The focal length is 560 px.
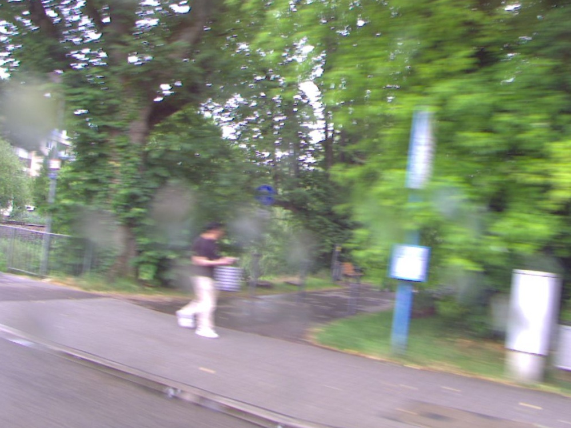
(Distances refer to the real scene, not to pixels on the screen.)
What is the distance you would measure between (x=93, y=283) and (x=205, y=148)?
13.0 ft

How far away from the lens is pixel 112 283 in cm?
1240

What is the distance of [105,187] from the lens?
12784mm

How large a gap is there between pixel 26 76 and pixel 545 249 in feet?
39.1

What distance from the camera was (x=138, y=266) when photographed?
12.8 meters

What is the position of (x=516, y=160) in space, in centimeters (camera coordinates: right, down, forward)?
(342, -76, 821)

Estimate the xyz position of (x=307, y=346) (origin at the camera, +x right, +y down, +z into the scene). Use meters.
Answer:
(0.35, 1.93, 8.37)

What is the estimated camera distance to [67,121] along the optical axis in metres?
12.9

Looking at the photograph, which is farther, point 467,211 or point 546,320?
point 467,211

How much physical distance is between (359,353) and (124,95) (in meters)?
8.19

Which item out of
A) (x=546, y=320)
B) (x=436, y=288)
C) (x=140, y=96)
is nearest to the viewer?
(x=546, y=320)

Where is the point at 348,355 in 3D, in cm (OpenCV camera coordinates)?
(91, 194, 789)

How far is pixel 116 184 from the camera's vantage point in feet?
42.1

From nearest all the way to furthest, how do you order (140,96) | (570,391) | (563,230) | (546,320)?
(570,391) → (546,320) → (563,230) → (140,96)

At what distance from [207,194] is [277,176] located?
13303mm

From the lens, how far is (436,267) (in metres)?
9.77

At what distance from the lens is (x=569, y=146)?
7605 mm

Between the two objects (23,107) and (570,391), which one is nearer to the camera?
(570,391)

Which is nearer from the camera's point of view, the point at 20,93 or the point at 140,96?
the point at 140,96

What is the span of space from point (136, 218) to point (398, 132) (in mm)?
6570

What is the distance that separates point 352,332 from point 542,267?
3.03 m

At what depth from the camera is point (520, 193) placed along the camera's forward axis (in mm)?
8331

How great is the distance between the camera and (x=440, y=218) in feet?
25.0
